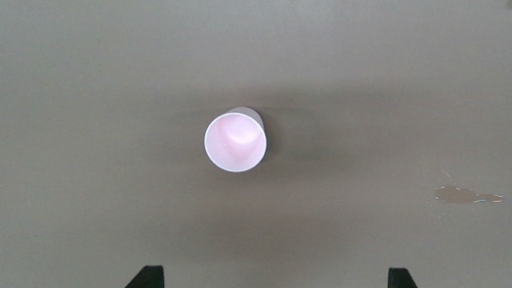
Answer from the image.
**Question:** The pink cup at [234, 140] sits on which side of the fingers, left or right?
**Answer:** left

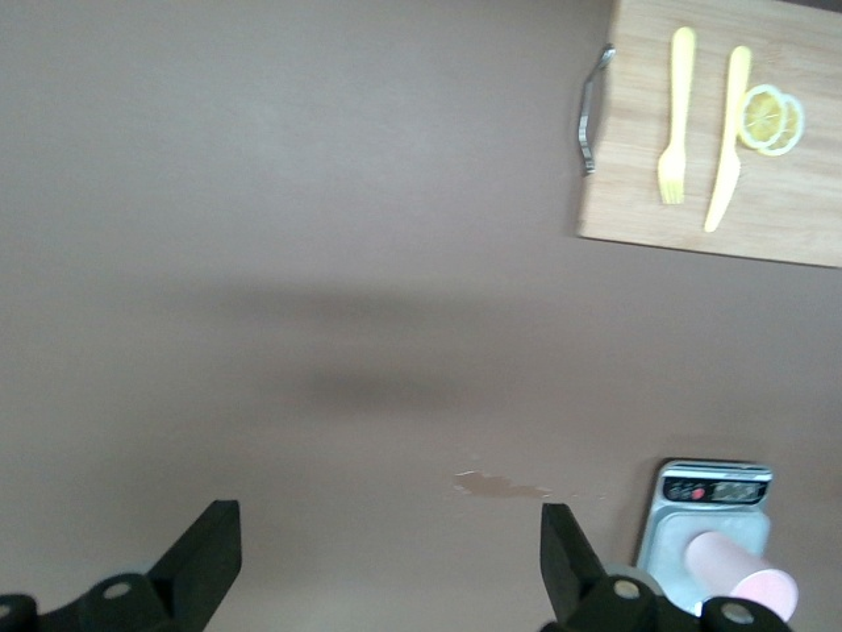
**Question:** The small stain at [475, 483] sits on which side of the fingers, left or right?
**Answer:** right

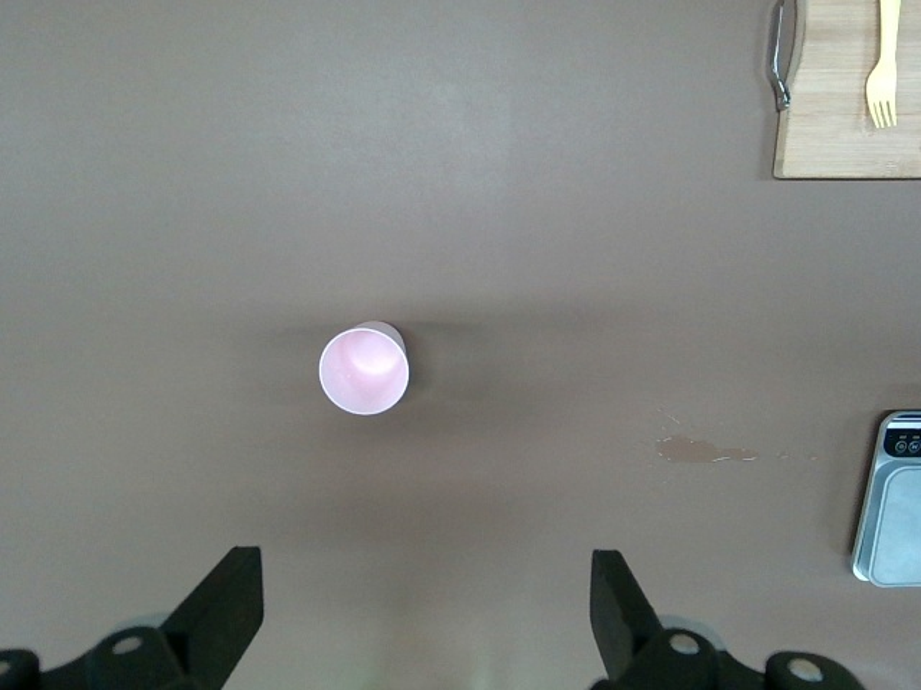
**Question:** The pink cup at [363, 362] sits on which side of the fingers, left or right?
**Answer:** left

